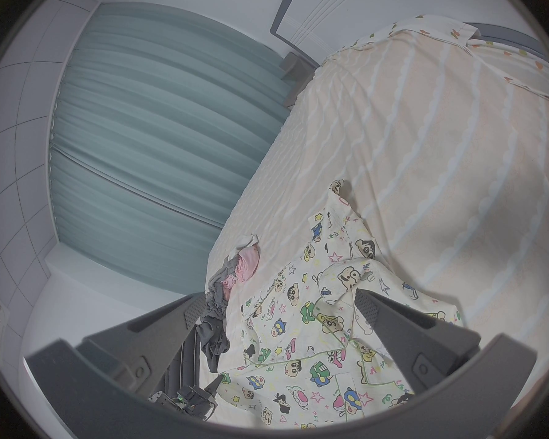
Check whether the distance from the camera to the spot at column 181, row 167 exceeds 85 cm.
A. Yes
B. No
A

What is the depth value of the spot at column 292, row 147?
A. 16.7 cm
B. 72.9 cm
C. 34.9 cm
B

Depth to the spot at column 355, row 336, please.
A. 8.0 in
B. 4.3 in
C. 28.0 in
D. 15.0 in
A

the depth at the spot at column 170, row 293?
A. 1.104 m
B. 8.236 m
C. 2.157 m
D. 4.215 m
C

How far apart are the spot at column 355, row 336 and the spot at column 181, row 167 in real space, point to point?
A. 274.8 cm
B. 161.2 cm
B

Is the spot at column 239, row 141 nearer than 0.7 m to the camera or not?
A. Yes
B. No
B

